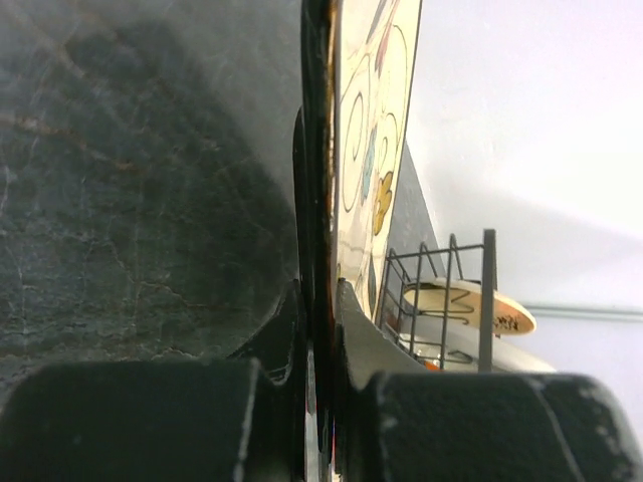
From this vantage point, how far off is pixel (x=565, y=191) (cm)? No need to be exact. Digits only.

63

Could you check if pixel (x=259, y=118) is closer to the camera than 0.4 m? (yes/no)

Yes.

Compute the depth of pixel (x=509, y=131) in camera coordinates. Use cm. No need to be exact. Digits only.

54

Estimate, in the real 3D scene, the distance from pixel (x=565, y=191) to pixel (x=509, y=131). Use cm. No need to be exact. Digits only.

18

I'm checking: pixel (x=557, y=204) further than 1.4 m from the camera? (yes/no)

No.

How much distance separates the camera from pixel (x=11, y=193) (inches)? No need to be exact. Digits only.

4

